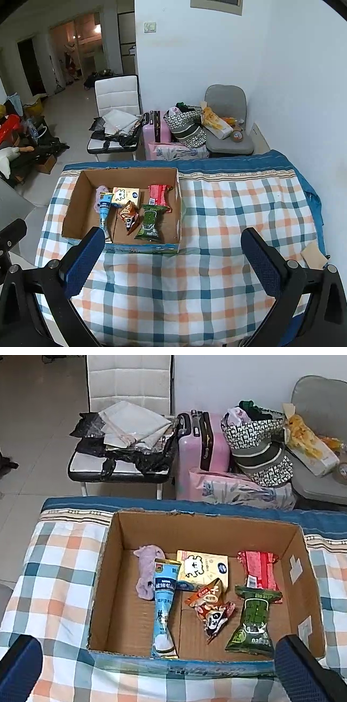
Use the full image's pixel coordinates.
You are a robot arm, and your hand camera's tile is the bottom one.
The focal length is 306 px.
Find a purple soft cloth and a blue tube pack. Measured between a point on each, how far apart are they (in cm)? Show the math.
Purple soft cloth: at (146, 566), depth ≈ 52.7 cm
Blue tube pack: at (164, 614), depth ≈ 47.7 cm
Offset across the image ≈ 7.9 cm
Depth offset = 52.7 - 47.7 = 5.0 cm
Distance = √(offset across the image² + depth offset²) = √(7.9² + 5.0²) = 9.3 cm
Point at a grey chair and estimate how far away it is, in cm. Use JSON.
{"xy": [328, 405], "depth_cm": 115.9}
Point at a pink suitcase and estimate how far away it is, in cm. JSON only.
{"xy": [201, 445], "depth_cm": 122.8}
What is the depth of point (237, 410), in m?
1.227
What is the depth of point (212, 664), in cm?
37.6
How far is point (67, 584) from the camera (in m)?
0.551
